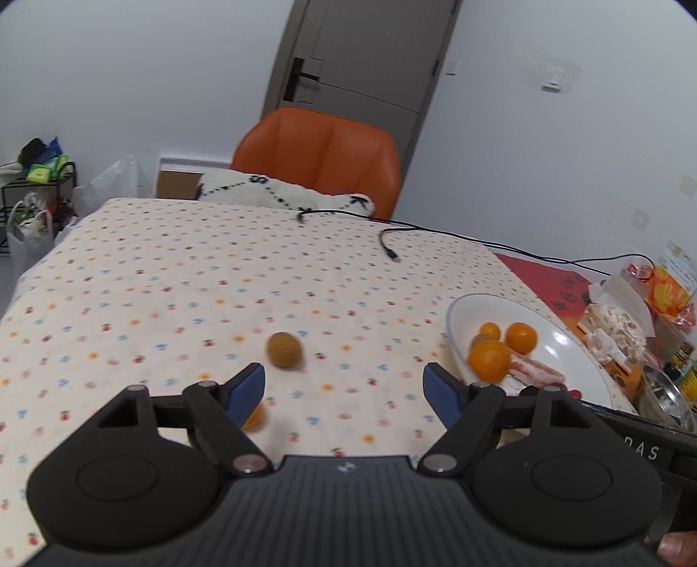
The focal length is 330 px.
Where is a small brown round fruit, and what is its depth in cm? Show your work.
Location: (284, 349)
Edge pixels: (284, 332), (284, 368)
Apparent span = 368 - 332 = 36 px
Real span ≈ 2.6 cm
Distance = focal length * real span / apparent span = 330 * 2.6 / 36 = 23.8 cm
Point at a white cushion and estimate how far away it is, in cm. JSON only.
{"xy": [279, 194], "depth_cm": 80.6}
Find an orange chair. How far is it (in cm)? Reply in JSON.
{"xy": [323, 153], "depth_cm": 89.4}
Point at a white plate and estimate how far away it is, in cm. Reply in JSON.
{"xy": [571, 345], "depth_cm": 31.8}
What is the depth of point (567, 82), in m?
0.79
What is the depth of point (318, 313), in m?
0.30
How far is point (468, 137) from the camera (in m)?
1.33
